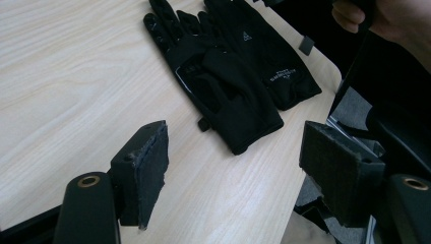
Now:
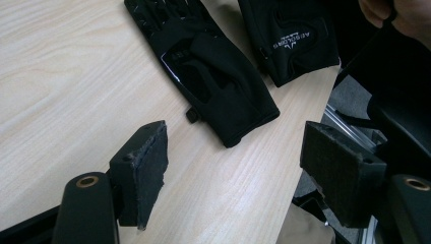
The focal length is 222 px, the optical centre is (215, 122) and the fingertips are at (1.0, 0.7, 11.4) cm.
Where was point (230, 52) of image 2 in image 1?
[238, 66]
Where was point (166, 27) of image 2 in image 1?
[180, 44]
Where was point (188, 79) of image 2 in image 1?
[200, 91]
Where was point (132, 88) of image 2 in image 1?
[150, 99]
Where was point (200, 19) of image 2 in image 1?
[211, 36]
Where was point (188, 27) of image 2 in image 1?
[200, 44]
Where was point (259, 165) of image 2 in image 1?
[264, 171]
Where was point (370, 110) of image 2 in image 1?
[368, 121]
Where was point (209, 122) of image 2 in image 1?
[219, 131]
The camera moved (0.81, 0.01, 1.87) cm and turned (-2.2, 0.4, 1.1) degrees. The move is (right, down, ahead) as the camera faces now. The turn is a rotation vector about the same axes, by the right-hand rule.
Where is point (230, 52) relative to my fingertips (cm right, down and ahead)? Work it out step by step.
Same point in image 1: (238, 66)
Lens distortion: small
Corrected for the turn = (238, 66) rotated by (2.2, -0.4, -1.1) degrees = (235, 56)
Disparity in x = 235 - 230 = 5 px, too small to triangulate
Depth by eye ≈ 24.7 cm
Right of the camera = (x - centre x) × depth / focal length = (230 - 215) × 24.7 / 222 = 1.7 cm
Down from the camera = (y - centre y) × depth / focal length = (52 - 122) × 24.7 / 222 = -7.8 cm
Offset = (right, down, depth) - fingertips = (1.7, -7.8, 24.7) - (1.0, 0.7, 11.4) = (0.7, -8.5, 13.3) cm
Between the fingers? no
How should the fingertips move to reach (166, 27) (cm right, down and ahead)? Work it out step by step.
Same point in image 1: (180, 44)
Lens distortion: small, but the parallax is too slight for a reliable depth
Depth by eye ≈ 22.7 cm
Right of the camera = (x - centre x) × depth / focal length = (166 - 215) × 22.7 / 222 = -5.0 cm
Down from the camera = (y - centre y) × depth / focal length = (27 - 122) × 22.7 / 222 = -9.7 cm
Offset = (right, down, depth) - fingertips = (-5.0, -9.7, 22.7) - (1.0, 0.7, 11.4) = (-6.0, -10.4, 11.3) cm
Between the fingers? no
